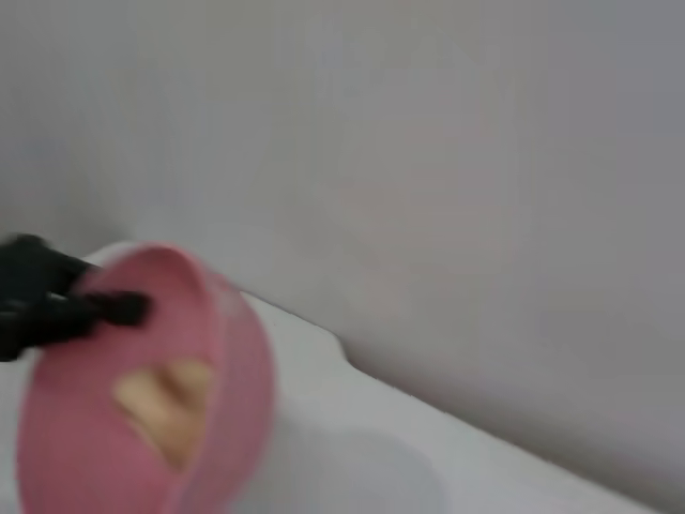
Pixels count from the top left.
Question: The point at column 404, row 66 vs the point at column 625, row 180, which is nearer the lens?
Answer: I'd say the point at column 625, row 180.

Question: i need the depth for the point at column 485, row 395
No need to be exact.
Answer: Close to 484 mm.

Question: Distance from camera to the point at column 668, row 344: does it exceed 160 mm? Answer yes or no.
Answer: Yes

